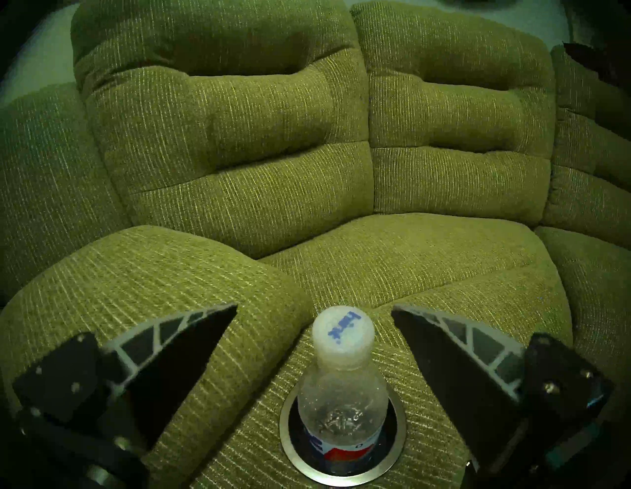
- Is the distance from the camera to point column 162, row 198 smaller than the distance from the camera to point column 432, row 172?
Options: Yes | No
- Yes
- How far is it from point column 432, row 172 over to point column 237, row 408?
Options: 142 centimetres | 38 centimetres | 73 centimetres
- 73 centimetres
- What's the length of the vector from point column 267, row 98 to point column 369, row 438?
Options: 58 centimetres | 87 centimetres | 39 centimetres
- 58 centimetres
